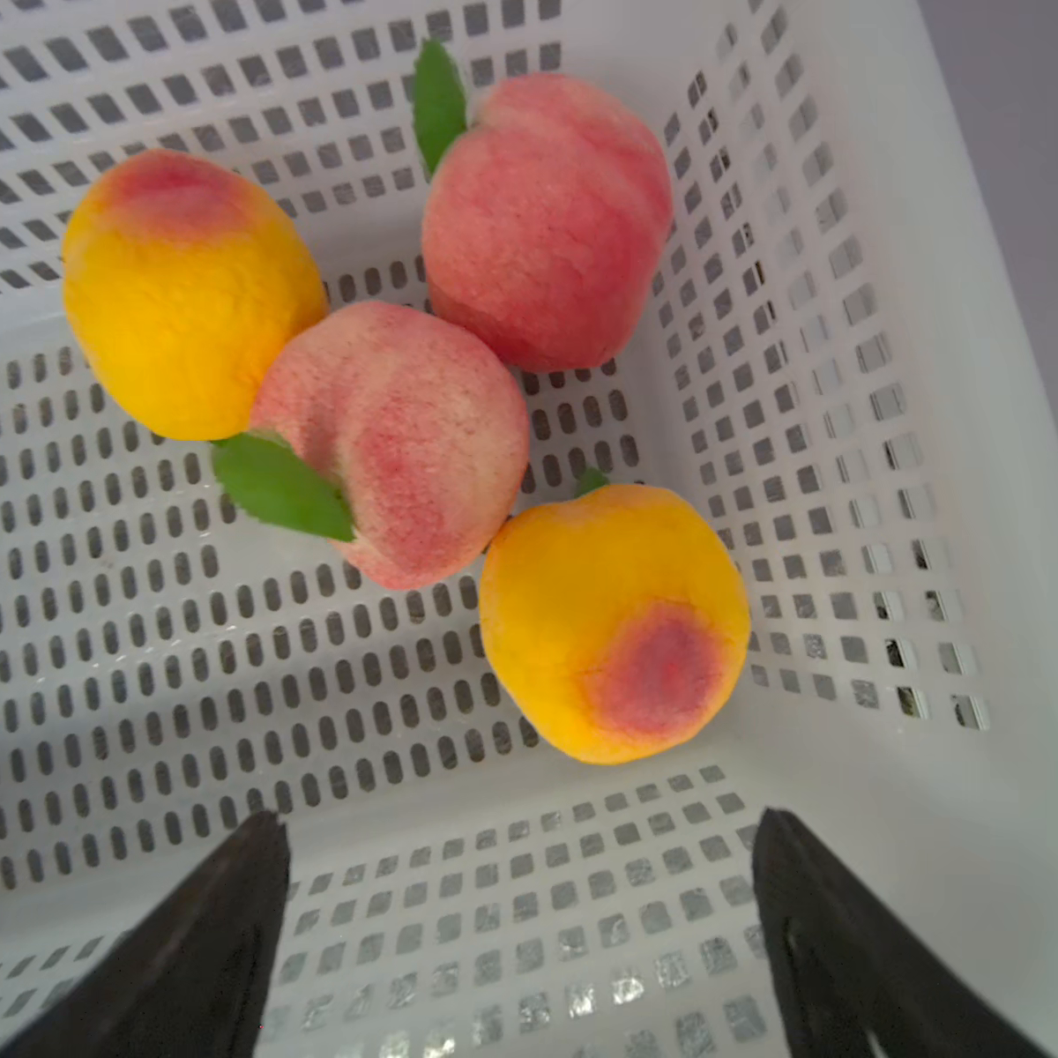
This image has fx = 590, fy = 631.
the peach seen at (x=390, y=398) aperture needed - 2.0 inches
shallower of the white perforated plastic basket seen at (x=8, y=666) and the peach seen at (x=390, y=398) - the peach
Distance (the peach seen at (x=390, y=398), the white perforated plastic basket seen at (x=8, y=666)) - 7.1 inches
